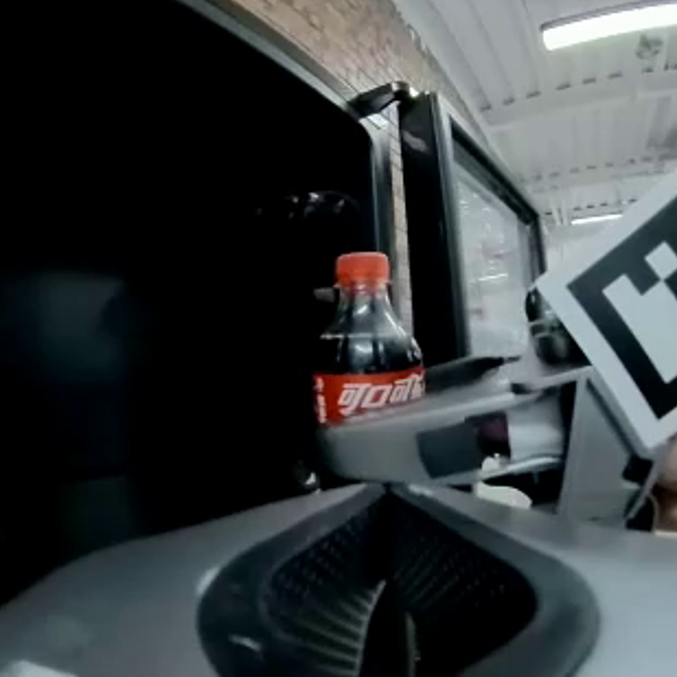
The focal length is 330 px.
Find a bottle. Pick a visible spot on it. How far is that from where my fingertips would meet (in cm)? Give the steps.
Where the fingertips would meet: at (398, 478), depth ≈ 11.0 cm
Bottle: at (369, 351), depth ≈ 15.6 cm
Forward = object depth − fingertip depth = 15.6 − 11.0 = 4.6 cm
Right of the fingertips ≈ -1.1 cm
Down from the fingertips ≈ -4.2 cm
Distance = √(forward² + right² + down²) = √(4.6² + (-1.1)² + (-4.2)²) = 6.3 cm
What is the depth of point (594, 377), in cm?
8.8
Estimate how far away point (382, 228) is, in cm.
28.8
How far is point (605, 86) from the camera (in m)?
2.125
